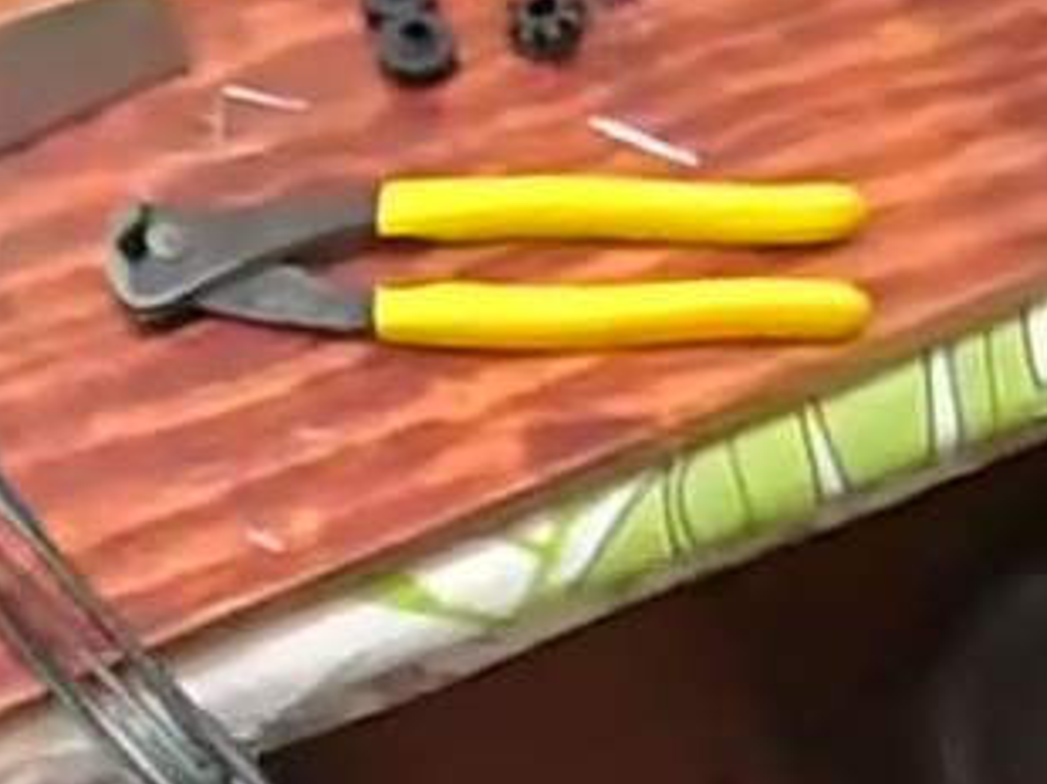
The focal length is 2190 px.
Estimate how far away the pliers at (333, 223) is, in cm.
48.7
